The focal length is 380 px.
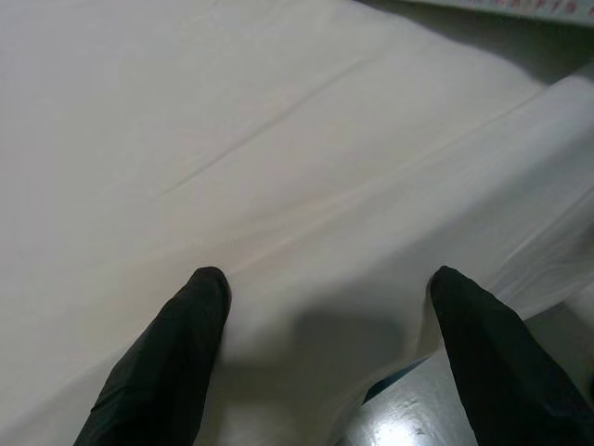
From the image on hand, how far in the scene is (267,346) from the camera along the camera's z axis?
0.327 ft

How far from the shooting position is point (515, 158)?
11.3cm

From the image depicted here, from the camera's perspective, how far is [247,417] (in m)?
0.102

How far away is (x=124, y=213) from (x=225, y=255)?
44mm

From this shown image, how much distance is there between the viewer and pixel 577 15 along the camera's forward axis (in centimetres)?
11.6

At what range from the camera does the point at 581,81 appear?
120 mm

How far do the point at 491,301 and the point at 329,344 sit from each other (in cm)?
4.4

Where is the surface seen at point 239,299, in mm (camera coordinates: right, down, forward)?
(-16, 21, 104)

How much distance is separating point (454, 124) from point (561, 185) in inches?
1.60

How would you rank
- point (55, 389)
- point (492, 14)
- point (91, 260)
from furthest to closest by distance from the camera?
1. point (492, 14)
2. point (91, 260)
3. point (55, 389)

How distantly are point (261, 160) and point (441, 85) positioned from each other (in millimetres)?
71

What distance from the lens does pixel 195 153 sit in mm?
140

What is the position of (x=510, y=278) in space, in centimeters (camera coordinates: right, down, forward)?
(7.5, 2.0, 13.1)

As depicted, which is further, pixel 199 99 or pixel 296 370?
pixel 199 99

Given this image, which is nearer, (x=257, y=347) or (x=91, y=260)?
(x=257, y=347)

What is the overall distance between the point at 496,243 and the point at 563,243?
1.31 inches

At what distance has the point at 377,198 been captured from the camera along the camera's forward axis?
110mm

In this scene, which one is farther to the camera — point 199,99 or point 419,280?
point 199,99

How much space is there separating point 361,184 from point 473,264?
0.044 meters

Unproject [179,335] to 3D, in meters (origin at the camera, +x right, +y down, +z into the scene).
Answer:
(-0.024, 0.023, 0.074)

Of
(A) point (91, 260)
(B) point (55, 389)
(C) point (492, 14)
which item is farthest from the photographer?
(C) point (492, 14)

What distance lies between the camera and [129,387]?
64mm

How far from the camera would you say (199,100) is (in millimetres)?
148
